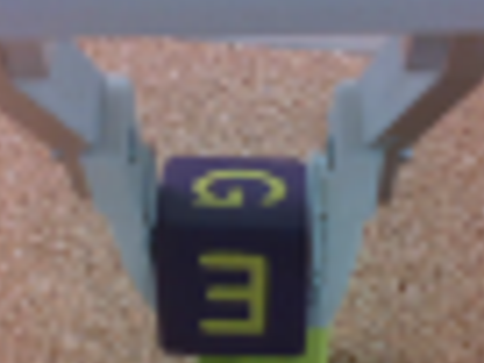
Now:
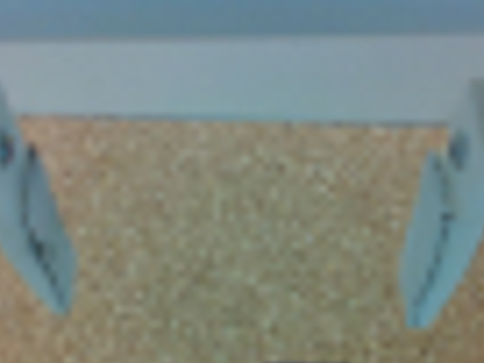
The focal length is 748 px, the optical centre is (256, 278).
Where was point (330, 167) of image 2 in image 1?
[284, 88]
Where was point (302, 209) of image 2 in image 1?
[246, 128]
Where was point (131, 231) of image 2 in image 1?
[17, 140]
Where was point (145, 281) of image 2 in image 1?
[28, 193]
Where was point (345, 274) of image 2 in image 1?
hidden
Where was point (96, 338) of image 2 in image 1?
out of view
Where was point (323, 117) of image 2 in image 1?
[276, 42]
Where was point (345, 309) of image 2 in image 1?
hidden
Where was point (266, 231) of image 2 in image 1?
[198, 148]
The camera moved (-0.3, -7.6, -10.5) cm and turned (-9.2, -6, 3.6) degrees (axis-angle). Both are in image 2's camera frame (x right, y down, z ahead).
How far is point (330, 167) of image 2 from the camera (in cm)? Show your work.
In image 1: (284, 88)
Lens distortion: small
Corrected for the turn = (284, 88) rotated by (9.2, 6, -3.6) degrees = (350, -53)
Shift in y = -53 − 167 = -220 px
Pixels from centre = -53 − 278 = -331 px
Depth = (focal length × move down − pixels from centre × move ahead) / shift = (748 × (-7.6) − (-331) × (-10.5)) / (-220) = (-5684.8 − 3475.5) / (-220) = -9160.3 / (-220) = 41.6 cm
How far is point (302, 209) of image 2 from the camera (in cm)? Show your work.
In image 1: (246, 128)
Lens distortion: small
Corrected for the turn = (246, 128) rotated by (9.2, 6, -3.6) degrees = (312, -5)
Shift in y = -5 − 209 = -214 px
Pixels from centre = -5 − 278 = -283 px
Depth = (focal length × move down − pixels from centre × move ahead) / shift = (748 × (-7.6) − (-283) × (-10.5)) / (-214) = (-5684.8 − 2971.5) / (-214) = -8656.3 / (-214) = 40.4 cm
